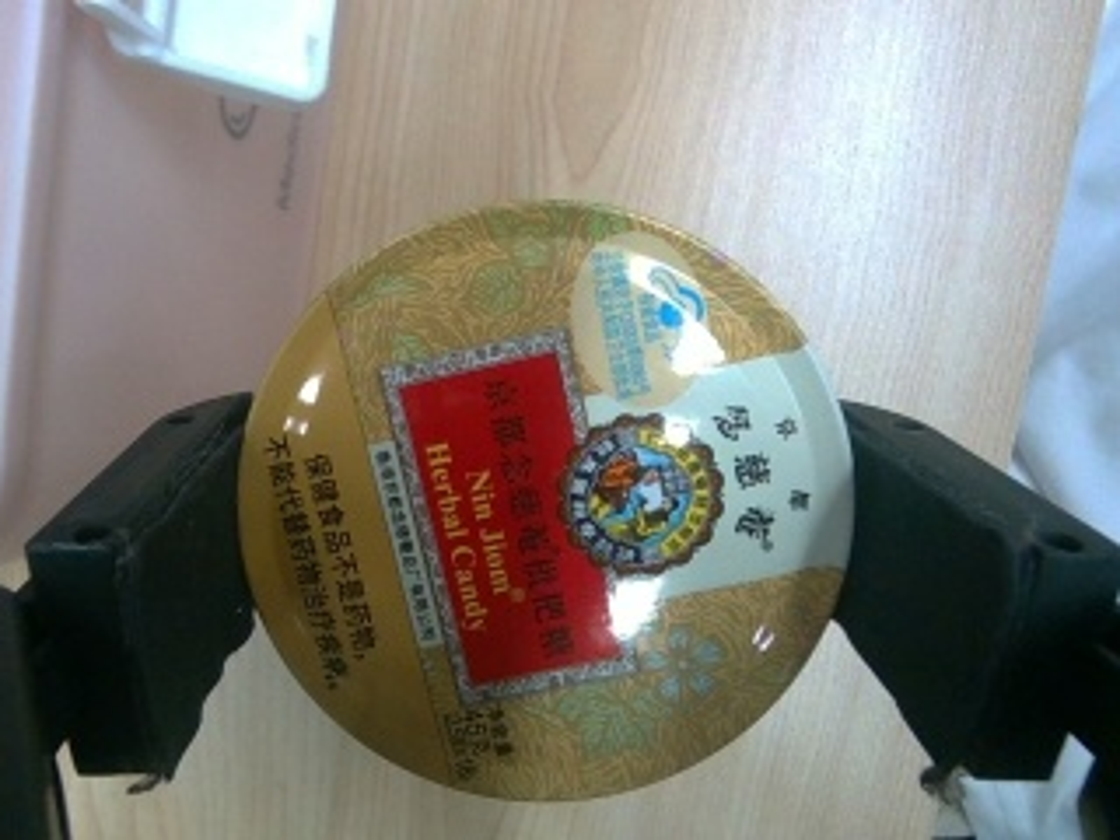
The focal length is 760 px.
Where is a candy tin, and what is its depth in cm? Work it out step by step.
Pixel: (547, 470)
Edges: (243, 500), (848, 500)
Size in pixels = 848 - 243 = 605 px
True size ≈ 6.9 cm
Depth = focal length * true size / size in pixels = 760 * 6.9 / 605 = 8.7 cm
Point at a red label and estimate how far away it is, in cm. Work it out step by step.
Pixel: (491, 411)
Edges: (477, 368), (546, 668)
Size in pixels = sqrt((546 - 477)^2 + (668 - 368)^2) = 308 px
True size ≈ 3.5 cm
Depth = focal length * true size / size in pixels = 760 * 3.5 / 308 = 8.6 cm
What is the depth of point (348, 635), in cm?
8.8
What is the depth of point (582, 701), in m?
0.087
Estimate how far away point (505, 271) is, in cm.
8.1
